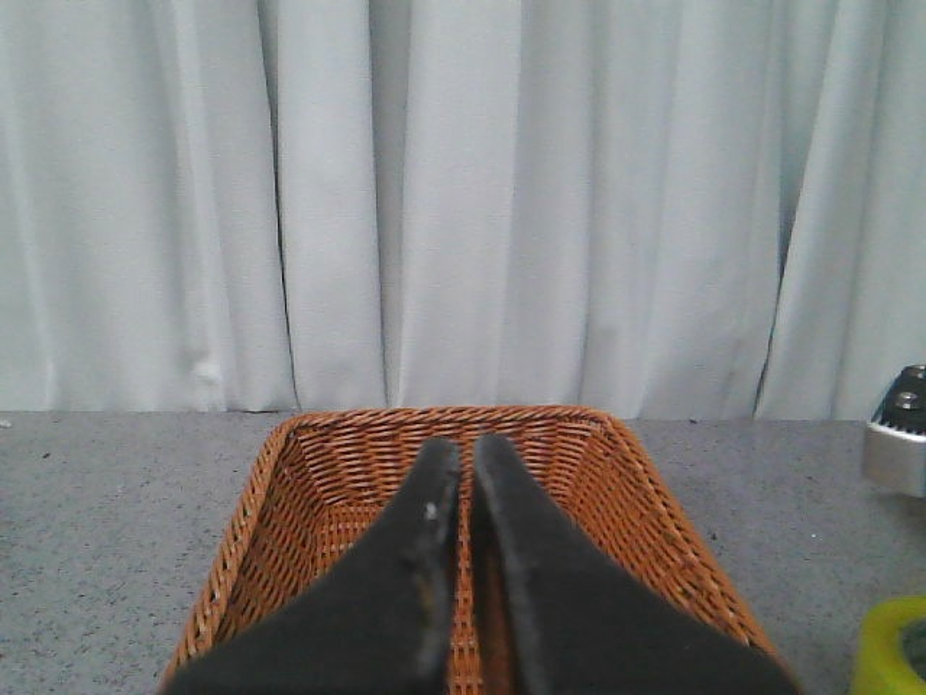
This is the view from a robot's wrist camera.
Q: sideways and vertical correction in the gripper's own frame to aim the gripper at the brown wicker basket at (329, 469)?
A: Left: 8.8 cm, down: 19.9 cm.
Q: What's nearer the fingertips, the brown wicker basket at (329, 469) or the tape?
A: The tape.
